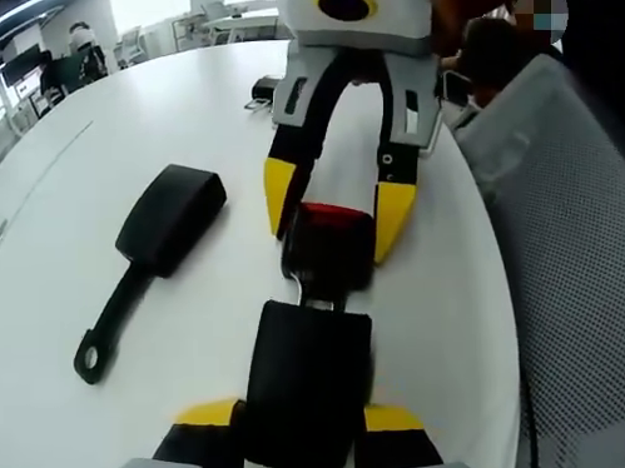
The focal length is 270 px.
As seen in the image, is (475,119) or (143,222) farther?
(475,119)

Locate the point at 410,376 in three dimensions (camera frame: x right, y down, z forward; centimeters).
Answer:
(5.5, 7.4, 12.1)

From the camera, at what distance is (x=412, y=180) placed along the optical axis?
0.444 ft

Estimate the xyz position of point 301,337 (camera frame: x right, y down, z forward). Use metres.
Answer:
(-0.004, 0.042, 0.101)

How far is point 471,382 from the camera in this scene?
118 millimetres

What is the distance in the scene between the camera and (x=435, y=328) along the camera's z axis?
0.454 ft

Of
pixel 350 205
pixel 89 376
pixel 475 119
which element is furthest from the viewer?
pixel 475 119

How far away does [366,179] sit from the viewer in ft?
0.69

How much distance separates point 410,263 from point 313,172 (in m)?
0.10

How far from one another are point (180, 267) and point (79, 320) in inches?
3.53

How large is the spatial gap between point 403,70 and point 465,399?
19.1cm

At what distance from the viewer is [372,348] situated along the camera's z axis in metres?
0.13

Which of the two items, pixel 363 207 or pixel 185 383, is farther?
pixel 363 207

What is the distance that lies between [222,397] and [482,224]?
228mm

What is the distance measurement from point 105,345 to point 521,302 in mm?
299

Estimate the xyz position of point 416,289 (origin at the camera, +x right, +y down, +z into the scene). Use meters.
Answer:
(0.065, 0.033, 0.153)

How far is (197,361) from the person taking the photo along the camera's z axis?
0.392 feet

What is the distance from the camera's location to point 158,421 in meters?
0.10

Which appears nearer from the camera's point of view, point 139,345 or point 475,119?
point 139,345

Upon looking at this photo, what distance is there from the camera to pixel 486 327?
0.457ft

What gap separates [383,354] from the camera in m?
0.13

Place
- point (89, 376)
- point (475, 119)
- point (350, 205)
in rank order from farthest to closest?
point (475, 119) > point (350, 205) > point (89, 376)

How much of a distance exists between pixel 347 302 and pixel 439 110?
0.402ft
